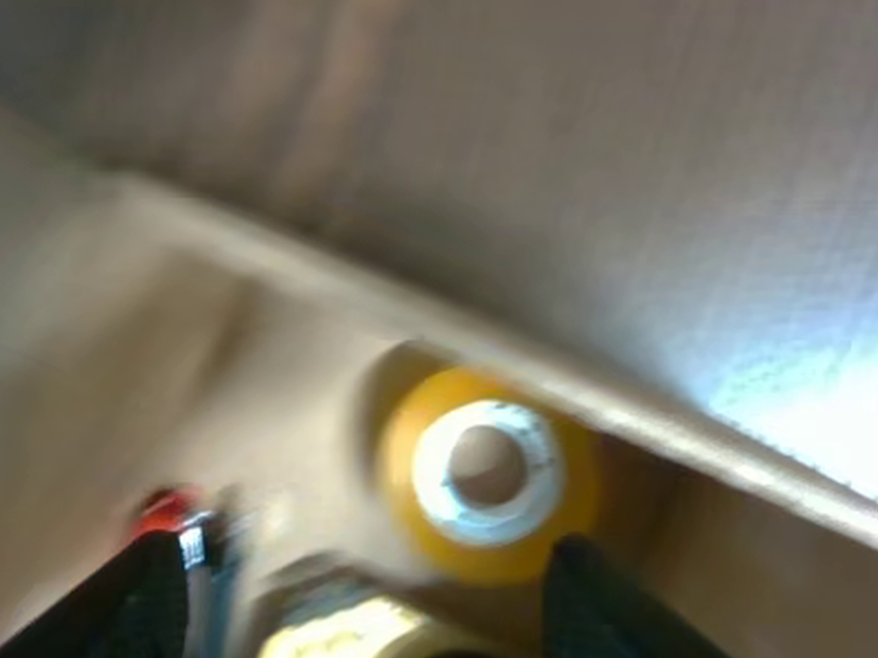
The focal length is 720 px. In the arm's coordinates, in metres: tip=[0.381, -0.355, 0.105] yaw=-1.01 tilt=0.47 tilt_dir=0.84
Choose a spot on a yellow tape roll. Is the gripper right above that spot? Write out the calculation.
Yellow tape roll: pixel (483, 536)
Spot straight below the gripper: (408, 436)
Error right in the image ≈ 0.020 m
Error up in the image ≈ -0.027 m
Image right, in the arm's axes = (cos(yaw), sin(yaw)) = (cos(-1.01), sin(-1.01)) = (0.532, -0.847)
Image up, in the arm's axes = (-sin(yaw), cos(yaw)) = (0.847, 0.532)
Move = error right × image right + error up × image up = 0.020 × (0.532, -0.847) + (-0.027) × (0.847, 0.532) = (-0.012, -0.031) m
New position = tip + move = (0.381, -0.355) + (-0.012, -0.031) = (0.369, -0.386) m
Distance to move = √((-0.012)² + (-0.031)²) = 0.033 m
Lined up (within 0.02 m)? 0.033 ≥ 0.02, so no
